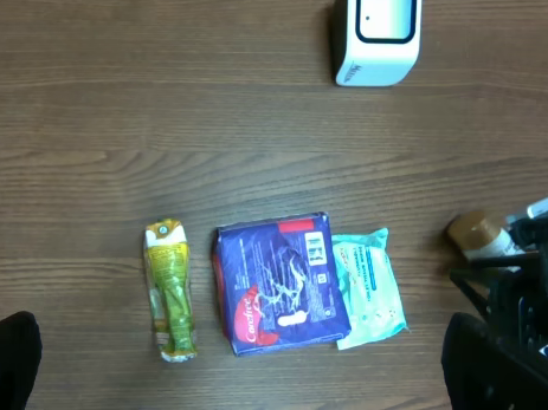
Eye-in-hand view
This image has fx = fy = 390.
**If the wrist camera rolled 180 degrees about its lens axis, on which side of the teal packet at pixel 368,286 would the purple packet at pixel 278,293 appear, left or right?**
right

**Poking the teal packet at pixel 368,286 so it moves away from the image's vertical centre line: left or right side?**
left

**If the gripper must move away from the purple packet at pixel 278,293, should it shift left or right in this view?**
left

